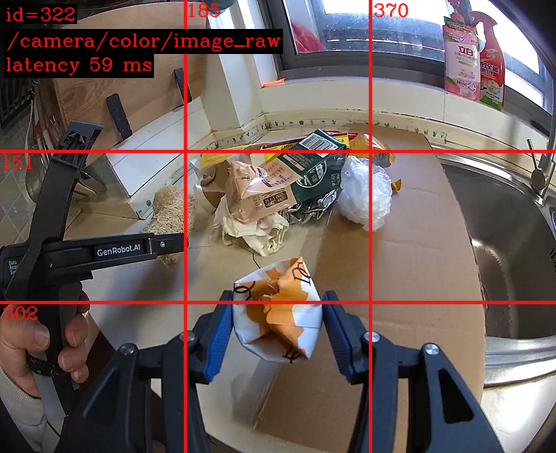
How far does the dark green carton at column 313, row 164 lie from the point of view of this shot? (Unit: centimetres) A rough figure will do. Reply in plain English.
16 centimetres, roughly.

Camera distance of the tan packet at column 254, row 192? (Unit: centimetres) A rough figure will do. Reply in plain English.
Maybe 15 centimetres.

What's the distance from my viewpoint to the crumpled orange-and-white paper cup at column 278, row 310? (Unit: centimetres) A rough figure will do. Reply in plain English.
Looks like 10 centimetres.

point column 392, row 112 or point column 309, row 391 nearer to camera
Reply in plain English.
Point column 309, row 391.

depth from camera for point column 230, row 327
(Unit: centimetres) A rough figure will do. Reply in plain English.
About 10 centimetres.

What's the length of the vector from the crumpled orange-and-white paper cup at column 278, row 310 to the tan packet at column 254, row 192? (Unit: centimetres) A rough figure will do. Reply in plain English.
Just about 9 centimetres.

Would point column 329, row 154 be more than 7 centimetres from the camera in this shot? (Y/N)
Y

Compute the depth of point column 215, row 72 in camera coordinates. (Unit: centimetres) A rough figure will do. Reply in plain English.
Roughly 33 centimetres from the viewpoint.

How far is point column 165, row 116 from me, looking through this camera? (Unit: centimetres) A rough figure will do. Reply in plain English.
I'd say 33 centimetres.

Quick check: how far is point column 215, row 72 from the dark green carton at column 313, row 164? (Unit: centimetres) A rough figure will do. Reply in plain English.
About 37 centimetres.

